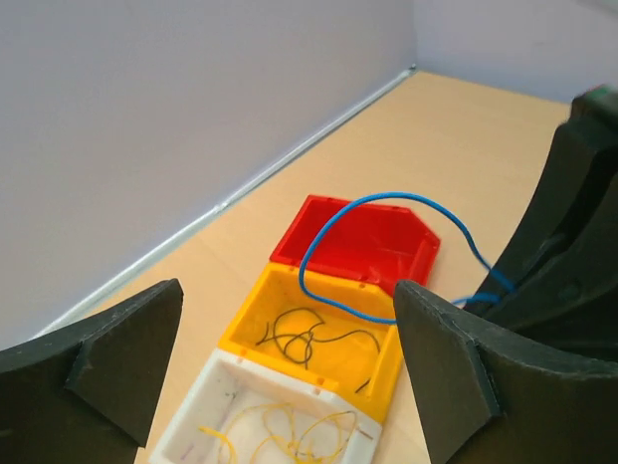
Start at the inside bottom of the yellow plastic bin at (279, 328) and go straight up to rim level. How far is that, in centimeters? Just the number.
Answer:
7.4
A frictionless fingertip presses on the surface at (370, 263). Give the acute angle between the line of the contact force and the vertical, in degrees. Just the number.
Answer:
1
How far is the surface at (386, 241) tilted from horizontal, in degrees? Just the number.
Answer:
86
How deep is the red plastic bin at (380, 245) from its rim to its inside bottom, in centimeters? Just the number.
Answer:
7.7
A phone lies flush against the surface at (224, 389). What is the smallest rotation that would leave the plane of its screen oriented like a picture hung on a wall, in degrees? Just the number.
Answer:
0
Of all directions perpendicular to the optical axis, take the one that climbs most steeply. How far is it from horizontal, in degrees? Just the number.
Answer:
45
